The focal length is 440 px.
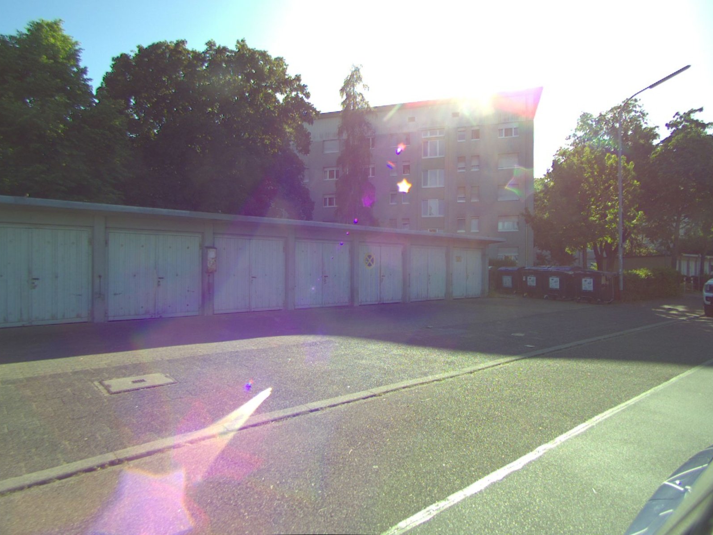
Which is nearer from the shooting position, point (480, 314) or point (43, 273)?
point (43, 273)

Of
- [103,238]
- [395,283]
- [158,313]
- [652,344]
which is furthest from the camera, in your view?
[395,283]

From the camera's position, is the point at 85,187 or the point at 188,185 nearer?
the point at 85,187

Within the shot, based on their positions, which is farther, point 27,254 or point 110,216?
point 110,216

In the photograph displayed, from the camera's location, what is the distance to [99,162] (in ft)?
69.1

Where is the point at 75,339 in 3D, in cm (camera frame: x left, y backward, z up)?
(552, -834, -137)

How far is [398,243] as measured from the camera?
17835 mm

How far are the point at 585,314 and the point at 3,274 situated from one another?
52.1ft

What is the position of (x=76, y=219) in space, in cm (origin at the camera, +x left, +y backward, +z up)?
(672, -1013, 110)

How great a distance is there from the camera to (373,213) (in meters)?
43.2

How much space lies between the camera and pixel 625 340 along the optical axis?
965 centimetres

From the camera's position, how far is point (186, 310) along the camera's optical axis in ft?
39.5

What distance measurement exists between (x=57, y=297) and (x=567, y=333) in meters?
12.1

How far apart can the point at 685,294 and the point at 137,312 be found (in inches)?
1003

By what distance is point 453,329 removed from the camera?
1076 centimetres

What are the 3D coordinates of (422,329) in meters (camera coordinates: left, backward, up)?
(-1.50, -10.33, -1.37)

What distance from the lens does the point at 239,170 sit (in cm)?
3075

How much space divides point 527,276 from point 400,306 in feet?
29.3

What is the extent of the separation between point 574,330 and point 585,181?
1663cm

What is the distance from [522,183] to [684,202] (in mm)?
12124

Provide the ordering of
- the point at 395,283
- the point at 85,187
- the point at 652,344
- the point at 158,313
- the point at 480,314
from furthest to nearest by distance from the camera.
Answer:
the point at 85,187, the point at 395,283, the point at 480,314, the point at 158,313, the point at 652,344

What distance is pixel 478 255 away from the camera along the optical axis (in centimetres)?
2150

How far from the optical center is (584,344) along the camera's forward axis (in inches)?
363
